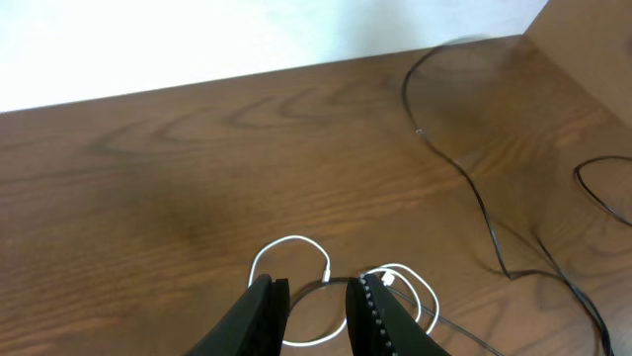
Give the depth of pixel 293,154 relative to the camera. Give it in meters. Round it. about 0.53 meters
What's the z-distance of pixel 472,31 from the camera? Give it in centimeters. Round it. about 81 centimeters
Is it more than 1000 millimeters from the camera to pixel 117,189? nope
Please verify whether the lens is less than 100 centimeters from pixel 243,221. yep
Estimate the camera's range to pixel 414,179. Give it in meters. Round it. about 0.55 meters
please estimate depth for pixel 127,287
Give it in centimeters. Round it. about 38 centimeters
